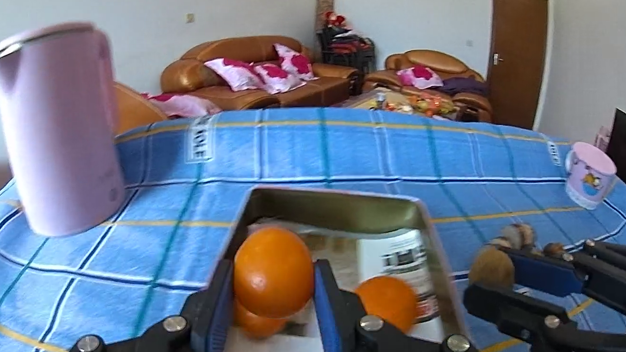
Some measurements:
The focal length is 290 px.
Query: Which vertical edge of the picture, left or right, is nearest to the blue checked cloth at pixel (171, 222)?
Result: left
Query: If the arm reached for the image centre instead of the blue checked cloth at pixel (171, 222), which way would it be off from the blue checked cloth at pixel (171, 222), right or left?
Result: right
